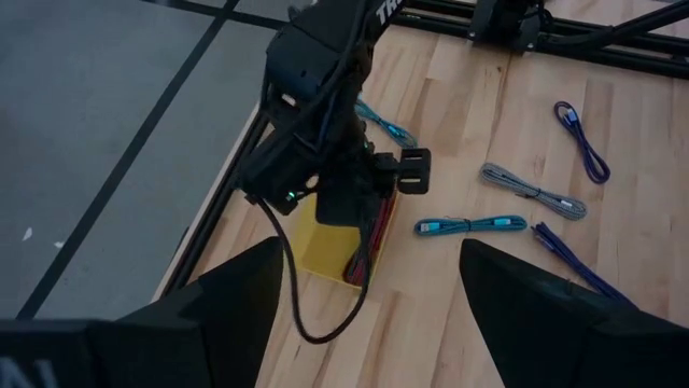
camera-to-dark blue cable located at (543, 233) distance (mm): 521
